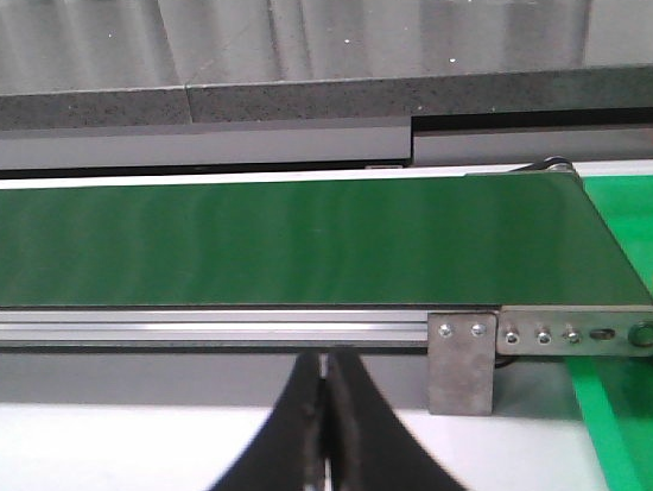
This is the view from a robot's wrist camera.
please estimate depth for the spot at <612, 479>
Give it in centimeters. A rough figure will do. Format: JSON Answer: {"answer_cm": 25}
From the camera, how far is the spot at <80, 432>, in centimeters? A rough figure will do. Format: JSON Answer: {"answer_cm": 34}
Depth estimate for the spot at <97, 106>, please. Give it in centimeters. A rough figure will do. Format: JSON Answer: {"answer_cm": 58}
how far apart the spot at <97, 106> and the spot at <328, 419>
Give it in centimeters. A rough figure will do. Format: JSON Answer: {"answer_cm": 57}
